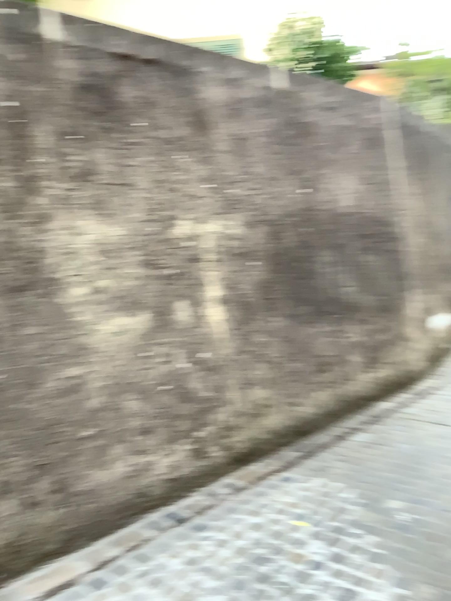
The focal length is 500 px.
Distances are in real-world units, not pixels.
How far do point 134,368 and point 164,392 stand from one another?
0.25 metres

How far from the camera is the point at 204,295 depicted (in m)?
3.08

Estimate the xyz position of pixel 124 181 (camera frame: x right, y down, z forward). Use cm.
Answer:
(-54, -63, 269)

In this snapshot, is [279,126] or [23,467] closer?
[23,467]

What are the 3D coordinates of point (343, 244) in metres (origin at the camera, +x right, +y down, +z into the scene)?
(0.99, -0.46, 4.28)

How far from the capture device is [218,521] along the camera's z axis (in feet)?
8.55

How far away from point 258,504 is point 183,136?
2.16 metres

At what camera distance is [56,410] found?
7.66 feet

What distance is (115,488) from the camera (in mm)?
2535

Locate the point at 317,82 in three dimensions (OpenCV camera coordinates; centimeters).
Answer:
(74, -176, 410)

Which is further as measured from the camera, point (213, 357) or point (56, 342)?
point (213, 357)

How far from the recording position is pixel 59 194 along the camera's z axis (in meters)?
2.41

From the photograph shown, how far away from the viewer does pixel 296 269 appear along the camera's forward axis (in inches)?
148

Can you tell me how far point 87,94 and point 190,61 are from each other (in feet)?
2.67

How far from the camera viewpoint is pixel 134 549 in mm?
2383

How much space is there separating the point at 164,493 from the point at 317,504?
84 cm

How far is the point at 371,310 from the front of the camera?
4.59m

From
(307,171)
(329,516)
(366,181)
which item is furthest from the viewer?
(366,181)

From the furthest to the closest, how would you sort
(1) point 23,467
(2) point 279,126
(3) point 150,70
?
(2) point 279,126
(3) point 150,70
(1) point 23,467

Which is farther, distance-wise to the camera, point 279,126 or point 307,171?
point 307,171

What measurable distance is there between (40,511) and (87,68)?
214 cm

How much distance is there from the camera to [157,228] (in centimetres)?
284

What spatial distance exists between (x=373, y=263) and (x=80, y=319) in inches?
120
